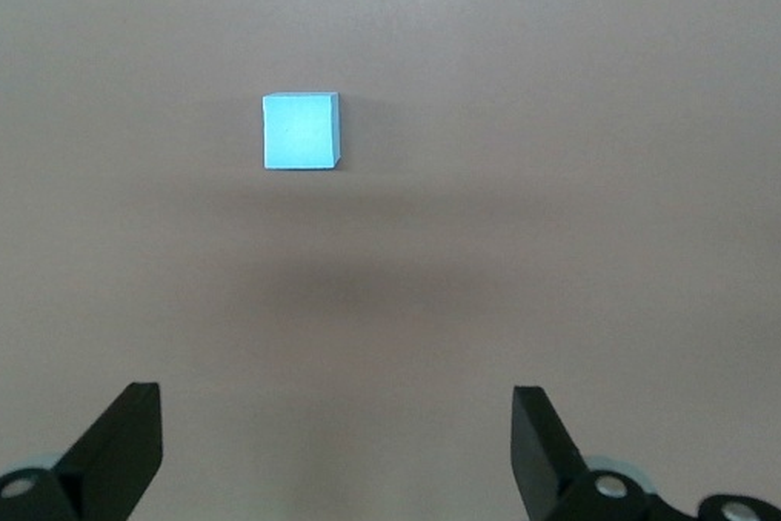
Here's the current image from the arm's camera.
1. Gripper-to-sky-blue block alignment offset, please. No need to be exact. Use a full sentence.
The horizontal and vertical correction to target the sky-blue block is 5 centimeters to the left and 7 centimeters up.
2. How far away along the pointing direction is the sky-blue block from the gripper fingertips? No need to be exact. Use a full sentence.
For the fingertips to be even with the sky-blue block, the arm must advance 35 centimeters.
